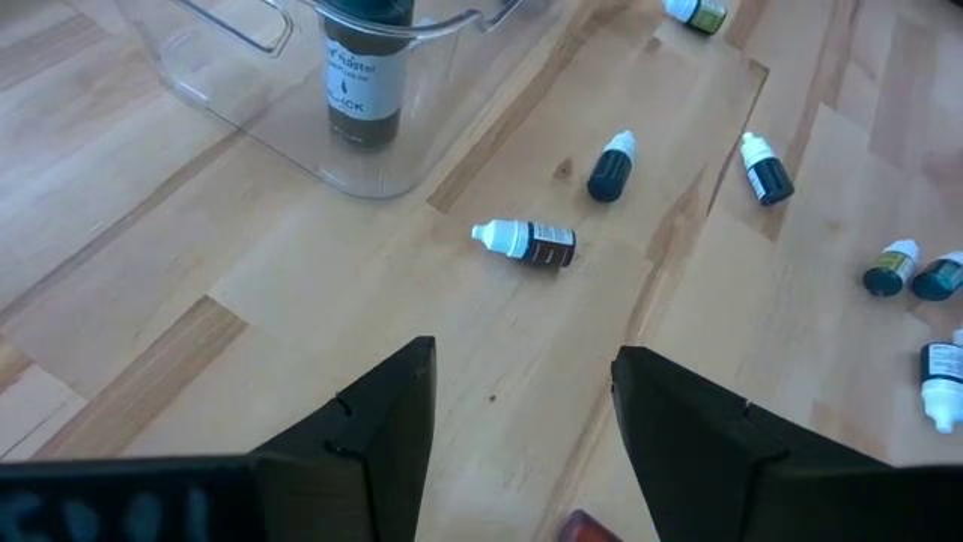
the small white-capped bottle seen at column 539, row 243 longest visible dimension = 1.9 inches
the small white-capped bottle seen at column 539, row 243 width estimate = 0.7 inches
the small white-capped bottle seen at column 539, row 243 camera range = 9.0 inches
